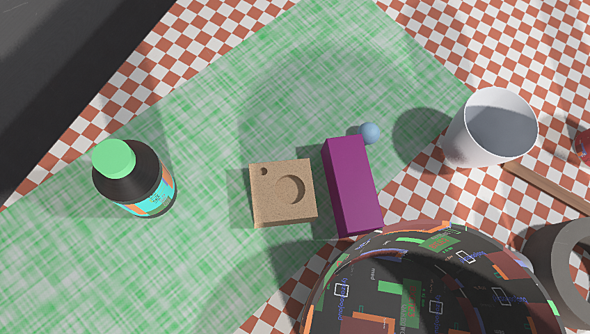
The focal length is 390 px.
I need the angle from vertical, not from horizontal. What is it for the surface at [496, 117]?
11 degrees.
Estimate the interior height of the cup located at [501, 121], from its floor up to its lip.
75 mm.
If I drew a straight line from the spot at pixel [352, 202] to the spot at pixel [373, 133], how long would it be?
91 mm.
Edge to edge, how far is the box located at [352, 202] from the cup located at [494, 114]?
97 mm.
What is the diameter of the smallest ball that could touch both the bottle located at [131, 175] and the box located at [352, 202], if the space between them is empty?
166 mm.
